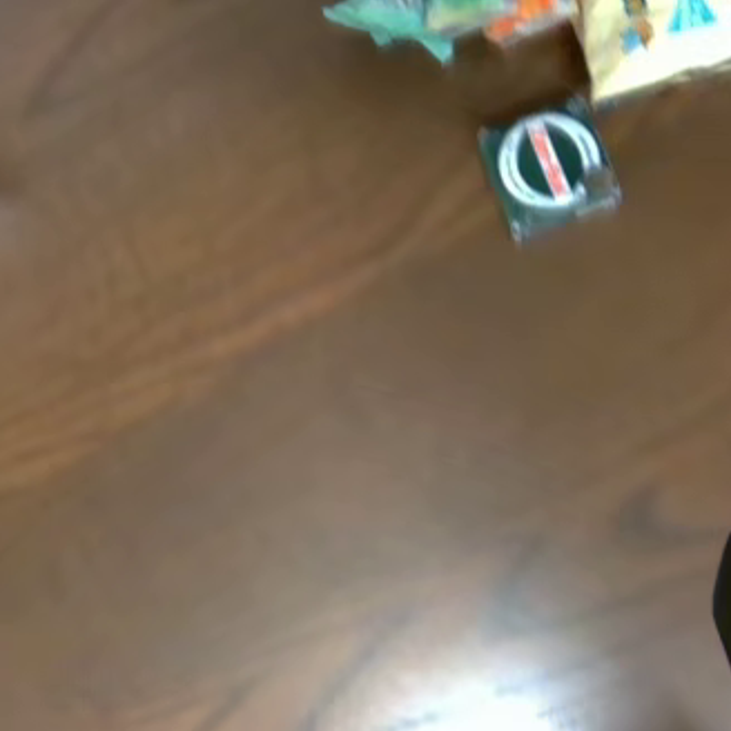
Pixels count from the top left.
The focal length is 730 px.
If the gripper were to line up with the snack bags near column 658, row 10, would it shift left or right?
Looks like right.
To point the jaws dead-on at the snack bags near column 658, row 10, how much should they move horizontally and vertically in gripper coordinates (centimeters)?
It's 17.4 centimeters right and 7.9 centimeters up.
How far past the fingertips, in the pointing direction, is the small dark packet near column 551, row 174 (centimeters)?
Approximately 35.2 centimeters.
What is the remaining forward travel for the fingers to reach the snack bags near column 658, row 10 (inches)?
14.0 inches along the approach axis.
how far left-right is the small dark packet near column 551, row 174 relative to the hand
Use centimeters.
Around 12.7 centimeters right.
